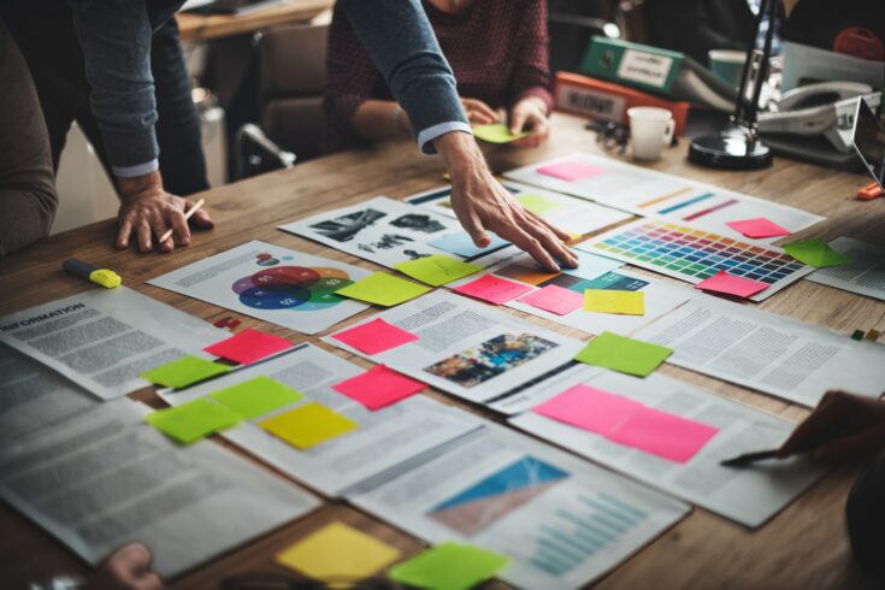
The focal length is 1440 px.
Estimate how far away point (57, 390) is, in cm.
129.9
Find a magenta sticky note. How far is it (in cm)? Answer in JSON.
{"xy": [589, 408], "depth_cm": 128.8}
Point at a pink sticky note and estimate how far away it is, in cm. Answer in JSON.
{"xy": [664, 435], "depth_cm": 125.0}
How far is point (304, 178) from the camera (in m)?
1.878
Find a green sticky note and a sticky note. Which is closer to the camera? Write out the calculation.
Green sticky note: pixel (383, 289), depth: about 151.8 cm
Sticky note: pixel (338, 554), depth: about 110.5 cm
Comparison: 110.5 < 151.8
Closer: sticky note
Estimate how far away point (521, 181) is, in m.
1.889
